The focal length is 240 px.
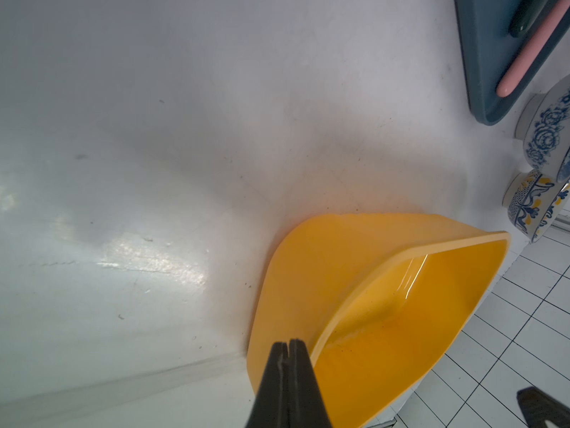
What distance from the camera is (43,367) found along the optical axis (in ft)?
0.35

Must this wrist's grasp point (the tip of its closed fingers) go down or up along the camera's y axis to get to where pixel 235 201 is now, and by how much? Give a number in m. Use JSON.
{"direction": "up", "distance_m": 0.056}

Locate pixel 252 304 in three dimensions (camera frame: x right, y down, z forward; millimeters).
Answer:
(-23, 59, 168)

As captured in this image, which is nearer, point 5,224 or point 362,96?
point 5,224

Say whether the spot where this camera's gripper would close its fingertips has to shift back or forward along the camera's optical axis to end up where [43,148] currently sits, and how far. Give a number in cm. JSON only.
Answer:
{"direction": "back", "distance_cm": 1.8}

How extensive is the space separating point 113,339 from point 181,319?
0.108 feet

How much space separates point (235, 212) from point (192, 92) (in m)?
0.06

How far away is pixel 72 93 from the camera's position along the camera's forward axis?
75mm

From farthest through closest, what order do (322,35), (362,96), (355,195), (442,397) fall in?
(442,397)
(355,195)
(362,96)
(322,35)

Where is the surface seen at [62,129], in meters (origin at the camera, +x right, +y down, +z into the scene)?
(-0.074, -0.026, 0.077)

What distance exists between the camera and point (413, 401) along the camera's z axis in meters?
0.69

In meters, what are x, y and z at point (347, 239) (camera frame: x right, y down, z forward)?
(0.034, 0.013, 0.130)

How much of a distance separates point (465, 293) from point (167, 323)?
29.4 centimetres

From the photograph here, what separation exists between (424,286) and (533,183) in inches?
8.43

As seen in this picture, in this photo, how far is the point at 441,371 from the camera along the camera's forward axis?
685 mm

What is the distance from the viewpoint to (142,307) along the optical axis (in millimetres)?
121

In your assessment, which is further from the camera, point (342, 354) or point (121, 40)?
point (342, 354)

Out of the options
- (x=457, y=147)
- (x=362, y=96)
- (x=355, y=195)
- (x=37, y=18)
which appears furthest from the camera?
(x=457, y=147)

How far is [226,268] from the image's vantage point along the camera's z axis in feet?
0.46

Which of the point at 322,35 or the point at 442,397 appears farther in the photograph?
the point at 442,397

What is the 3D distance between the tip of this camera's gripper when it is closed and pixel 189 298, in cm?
6.6

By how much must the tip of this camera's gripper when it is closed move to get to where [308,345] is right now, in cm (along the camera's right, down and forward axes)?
(1.2, 0.4, 1.0)

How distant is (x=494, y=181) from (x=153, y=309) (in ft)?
1.39

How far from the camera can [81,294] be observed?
102 millimetres

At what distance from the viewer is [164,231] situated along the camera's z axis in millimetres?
111

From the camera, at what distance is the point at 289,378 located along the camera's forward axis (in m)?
0.07

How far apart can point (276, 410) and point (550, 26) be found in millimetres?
324
